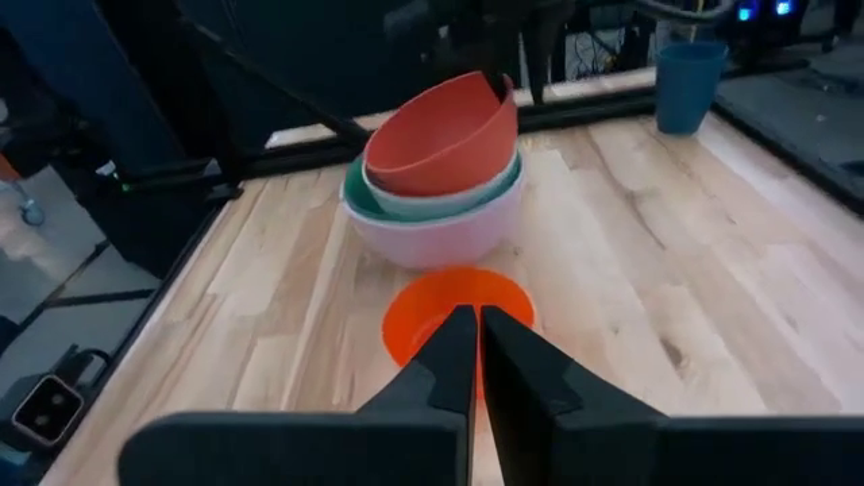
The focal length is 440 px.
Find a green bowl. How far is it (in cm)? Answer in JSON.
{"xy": [358, 196], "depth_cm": 42.4}
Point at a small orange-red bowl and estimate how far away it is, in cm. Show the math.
Position in the image: (436, 161)
Endpoints: (370, 173), (516, 109)
Apparent size = √((516 − 370)² + (173 − 109)²) = 159 px
True size ≈ 13.5 cm
Distance = focal length × true size / apparent size = 440 × 13.5 / 159 = 37.4 cm
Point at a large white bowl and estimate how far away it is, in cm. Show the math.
Position in the image: (446, 242)
Endpoints: (360, 235), (519, 209)
Apparent size = √((519 − 360)² + (235 − 209)²) = 161 px
True size ≈ 15.0 cm
Distance = focal length × true size / apparent size = 440 × 15.0 / 161 = 41.0 cm
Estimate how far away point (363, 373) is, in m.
0.369
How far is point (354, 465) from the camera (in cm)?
3.5
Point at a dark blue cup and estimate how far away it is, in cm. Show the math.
Position in the image: (691, 62)
Endpoints: (691, 43), (691, 132)
Apparent size = 132 − 43 = 89 px
True size ≈ 11.4 cm
Distance = focal length × true size / apparent size = 440 × 11.4 / 89 = 56.4 cm
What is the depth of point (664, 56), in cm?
56.6
